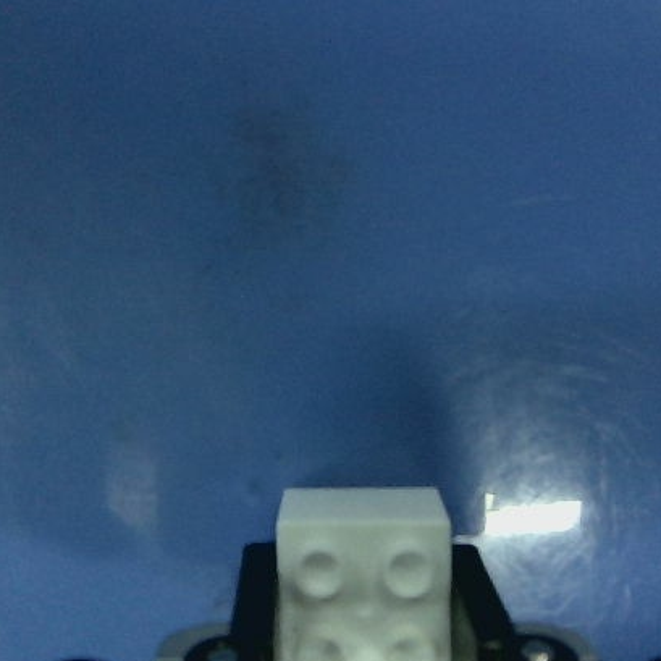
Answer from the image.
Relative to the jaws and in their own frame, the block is two millimetres left, thirteen millimetres up and twenty-one millimetres back.
